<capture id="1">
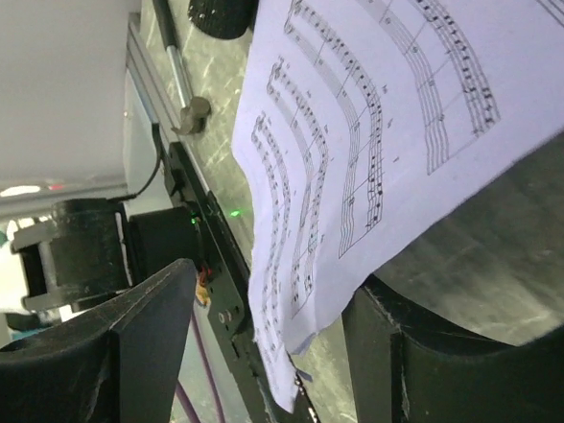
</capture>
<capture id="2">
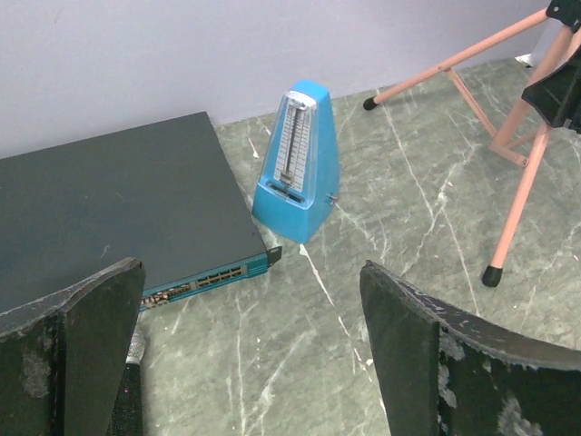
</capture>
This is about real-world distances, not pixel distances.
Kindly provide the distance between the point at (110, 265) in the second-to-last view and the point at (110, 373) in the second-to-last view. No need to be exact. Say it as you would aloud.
Twenty-seven centimetres.
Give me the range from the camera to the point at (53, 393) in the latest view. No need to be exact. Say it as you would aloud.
Eight centimetres.
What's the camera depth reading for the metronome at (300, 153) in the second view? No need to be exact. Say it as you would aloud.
Forty-six centimetres.
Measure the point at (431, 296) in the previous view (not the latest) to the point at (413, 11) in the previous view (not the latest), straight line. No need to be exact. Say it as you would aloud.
Twelve centimetres.
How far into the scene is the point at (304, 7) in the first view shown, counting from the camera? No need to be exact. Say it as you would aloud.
Twenty-two centimetres.
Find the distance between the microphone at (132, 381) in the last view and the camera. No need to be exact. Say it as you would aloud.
Thirty-nine centimetres.
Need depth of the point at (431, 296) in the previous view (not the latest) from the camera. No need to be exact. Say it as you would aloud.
Eighteen centimetres.
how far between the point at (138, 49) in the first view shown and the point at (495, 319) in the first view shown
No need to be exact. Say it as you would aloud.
Forty-nine centimetres.
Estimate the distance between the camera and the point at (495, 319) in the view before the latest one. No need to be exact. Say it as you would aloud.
Sixteen centimetres.
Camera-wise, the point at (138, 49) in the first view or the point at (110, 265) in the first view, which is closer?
The point at (110, 265) in the first view.
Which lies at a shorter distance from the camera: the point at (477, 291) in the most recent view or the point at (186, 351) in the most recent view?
The point at (186, 351) in the most recent view.
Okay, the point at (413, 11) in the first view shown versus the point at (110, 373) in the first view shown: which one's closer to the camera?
The point at (110, 373) in the first view shown.
